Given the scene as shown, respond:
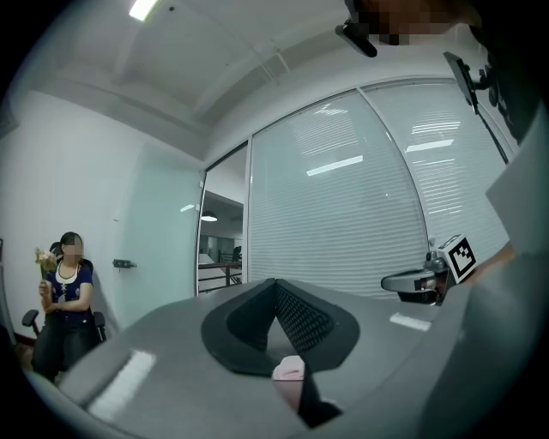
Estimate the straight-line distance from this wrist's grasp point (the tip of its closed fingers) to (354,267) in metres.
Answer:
0.667

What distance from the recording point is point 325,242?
2.300ft

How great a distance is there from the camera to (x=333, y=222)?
0.700 metres

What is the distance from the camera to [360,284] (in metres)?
0.551

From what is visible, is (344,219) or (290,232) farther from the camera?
(290,232)

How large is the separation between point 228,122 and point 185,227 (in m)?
1.759

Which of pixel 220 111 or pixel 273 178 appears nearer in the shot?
pixel 273 178

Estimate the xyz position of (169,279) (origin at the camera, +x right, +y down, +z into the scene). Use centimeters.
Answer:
(-121.9, 72.4, 119.2)

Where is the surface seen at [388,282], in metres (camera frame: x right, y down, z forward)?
(0.212, 0.121, 0.179)

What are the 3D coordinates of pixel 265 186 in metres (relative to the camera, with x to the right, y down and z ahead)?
(-0.066, -0.250, 1.029)

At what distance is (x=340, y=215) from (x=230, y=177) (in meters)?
2.290

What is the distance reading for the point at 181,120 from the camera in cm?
157.7

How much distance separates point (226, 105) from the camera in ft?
6.134

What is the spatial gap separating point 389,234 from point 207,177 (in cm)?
218.1

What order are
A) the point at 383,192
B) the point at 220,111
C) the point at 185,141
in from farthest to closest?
the point at 220,111
the point at 185,141
the point at 383,192

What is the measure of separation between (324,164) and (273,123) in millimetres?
772

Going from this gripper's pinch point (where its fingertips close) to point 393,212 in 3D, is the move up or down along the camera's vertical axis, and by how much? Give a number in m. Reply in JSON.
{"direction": "up", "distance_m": 0.080}

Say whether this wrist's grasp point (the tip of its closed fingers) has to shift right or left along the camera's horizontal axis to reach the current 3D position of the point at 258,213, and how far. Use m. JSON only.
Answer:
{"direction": "left", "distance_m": 0.126}

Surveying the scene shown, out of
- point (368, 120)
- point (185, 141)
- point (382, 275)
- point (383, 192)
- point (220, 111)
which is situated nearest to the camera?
point (382, 275)

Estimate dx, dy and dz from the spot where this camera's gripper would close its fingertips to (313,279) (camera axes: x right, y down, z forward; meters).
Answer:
(0.222, 0.308, 0.578)

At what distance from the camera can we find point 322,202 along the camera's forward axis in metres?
0.756

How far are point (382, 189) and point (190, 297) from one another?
7.125ft

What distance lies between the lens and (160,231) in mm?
1214

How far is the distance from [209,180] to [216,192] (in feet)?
0.790

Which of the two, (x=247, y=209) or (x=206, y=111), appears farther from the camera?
(x=206, y=111)

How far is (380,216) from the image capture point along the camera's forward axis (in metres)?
0.567

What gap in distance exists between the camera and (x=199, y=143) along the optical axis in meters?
1.859
